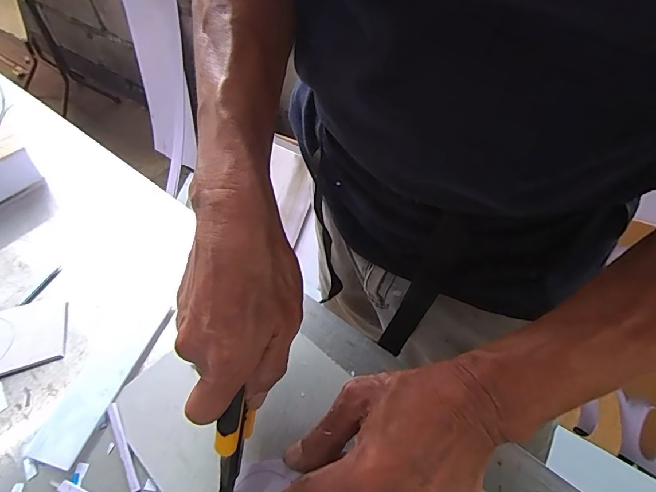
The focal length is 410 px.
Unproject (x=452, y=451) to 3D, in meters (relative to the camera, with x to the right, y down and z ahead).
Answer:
(0.068, 0.112, 0.226)

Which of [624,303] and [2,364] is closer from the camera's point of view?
[624,303]

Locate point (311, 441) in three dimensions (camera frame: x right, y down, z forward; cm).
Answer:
(-1.1, 12.2, 25.7)

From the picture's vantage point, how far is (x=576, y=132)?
231 millimetres

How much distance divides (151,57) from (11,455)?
168.1cm

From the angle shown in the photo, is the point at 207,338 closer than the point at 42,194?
Yes

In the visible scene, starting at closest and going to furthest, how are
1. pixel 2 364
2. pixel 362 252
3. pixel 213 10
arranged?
pixel 213 10 → pixel 2 364 → pixel 362 252

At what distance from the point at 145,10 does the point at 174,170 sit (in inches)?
24.62

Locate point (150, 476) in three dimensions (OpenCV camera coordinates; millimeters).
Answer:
(-114, 148, 266)

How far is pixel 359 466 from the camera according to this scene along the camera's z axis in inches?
8.46

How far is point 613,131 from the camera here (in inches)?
8.74

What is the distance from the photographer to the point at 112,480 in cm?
27.0

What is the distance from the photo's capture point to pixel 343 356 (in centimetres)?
32.2

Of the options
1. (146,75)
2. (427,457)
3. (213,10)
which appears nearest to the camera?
(427,457)

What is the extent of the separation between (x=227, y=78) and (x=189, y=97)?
1.413 meters

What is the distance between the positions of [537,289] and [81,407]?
360 mm

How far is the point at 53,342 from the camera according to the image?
1.098ft

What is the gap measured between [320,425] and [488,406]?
0.331 ft

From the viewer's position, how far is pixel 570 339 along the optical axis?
0.228 m

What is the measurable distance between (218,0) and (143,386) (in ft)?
0.897

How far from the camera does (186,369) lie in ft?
1.036

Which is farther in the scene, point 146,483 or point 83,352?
point 83,352

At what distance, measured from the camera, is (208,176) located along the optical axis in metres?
0.237
